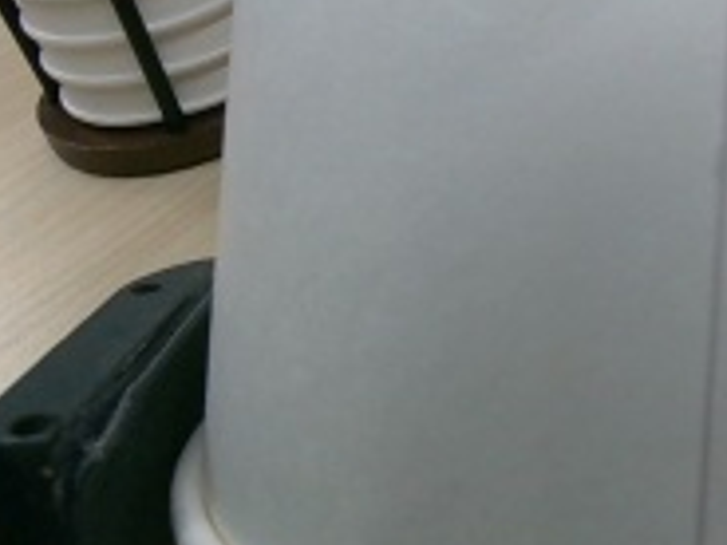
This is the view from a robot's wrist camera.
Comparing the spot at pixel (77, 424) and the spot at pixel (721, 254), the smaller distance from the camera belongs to the spot at pixel (721, 254).
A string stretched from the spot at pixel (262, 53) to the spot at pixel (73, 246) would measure 23.6 centimeters.
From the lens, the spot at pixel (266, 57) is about 6.3 centimeters away.
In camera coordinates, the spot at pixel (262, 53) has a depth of 6.4 centimeters.
